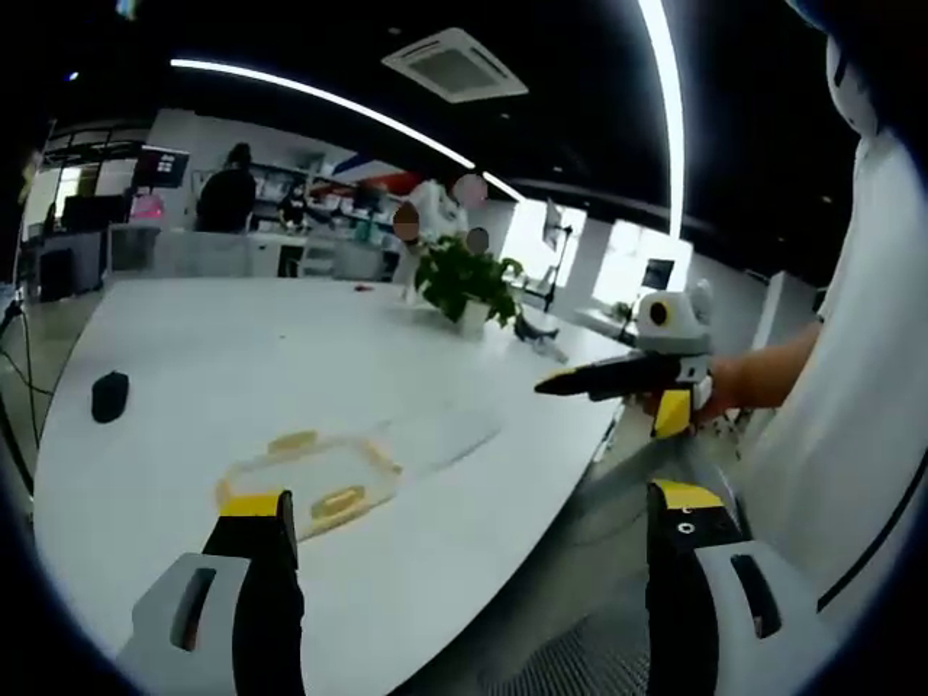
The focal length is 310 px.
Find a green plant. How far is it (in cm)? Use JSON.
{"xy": [453, 276], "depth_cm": 89.9}
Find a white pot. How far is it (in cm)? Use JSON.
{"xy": [474, 315], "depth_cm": 92.6}
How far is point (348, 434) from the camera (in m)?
0.367
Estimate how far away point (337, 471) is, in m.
0.297
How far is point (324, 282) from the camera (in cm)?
117.7
